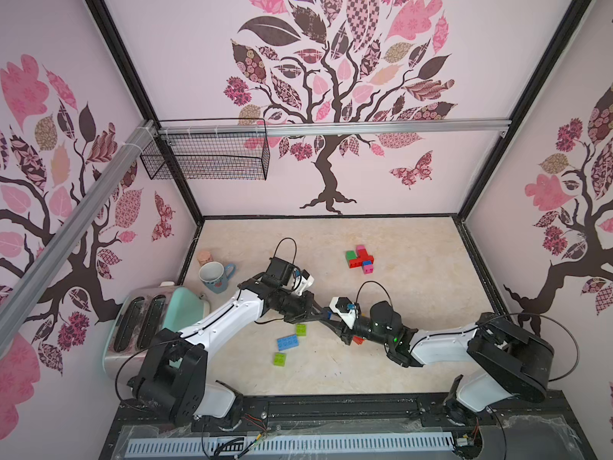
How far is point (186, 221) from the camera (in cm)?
118.6
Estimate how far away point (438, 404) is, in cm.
76.2
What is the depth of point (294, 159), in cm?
106.3
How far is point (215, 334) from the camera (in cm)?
48.0
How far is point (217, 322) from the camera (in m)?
0.50
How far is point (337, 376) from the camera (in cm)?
82.1
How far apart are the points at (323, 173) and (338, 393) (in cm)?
78.6
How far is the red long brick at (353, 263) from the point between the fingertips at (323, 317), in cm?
31.6
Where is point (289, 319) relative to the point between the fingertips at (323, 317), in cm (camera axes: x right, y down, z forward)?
-9.4, -0.7, -4.5
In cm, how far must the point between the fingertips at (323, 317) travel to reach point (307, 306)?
10.7
